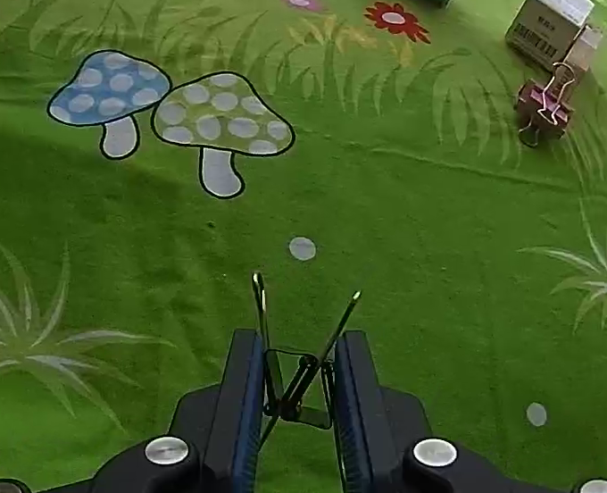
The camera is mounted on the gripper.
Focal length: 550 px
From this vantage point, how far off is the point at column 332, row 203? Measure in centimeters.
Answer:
21.7 centimeters.
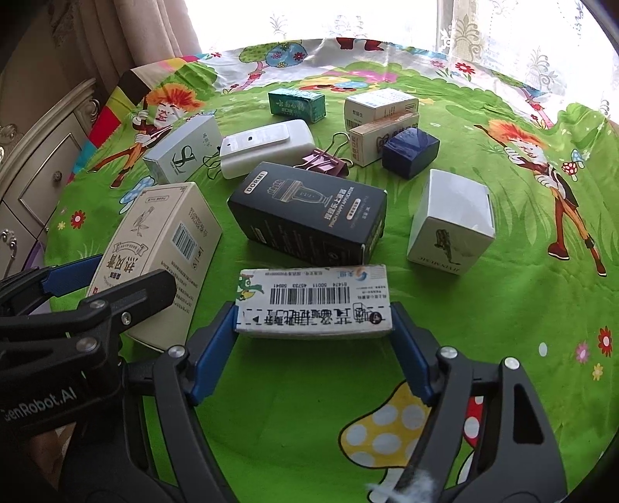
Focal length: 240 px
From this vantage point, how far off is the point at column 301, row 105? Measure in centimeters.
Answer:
23.7 centimeters.
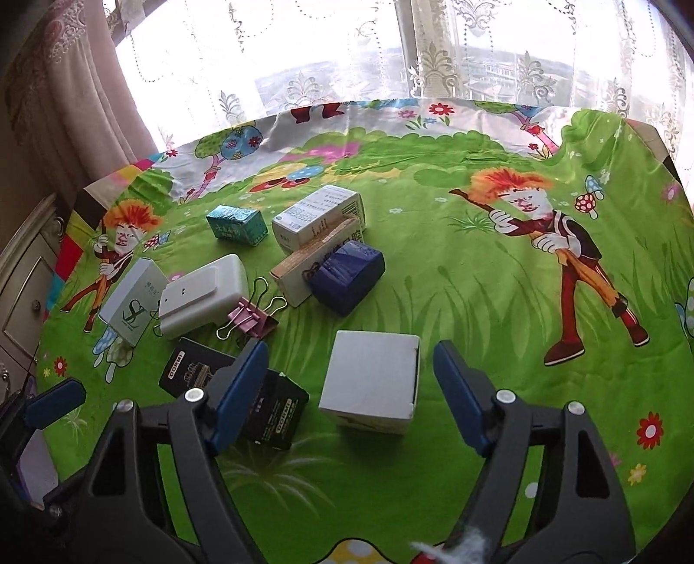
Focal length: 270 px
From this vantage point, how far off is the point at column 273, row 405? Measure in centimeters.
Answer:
11.0 centimeters.
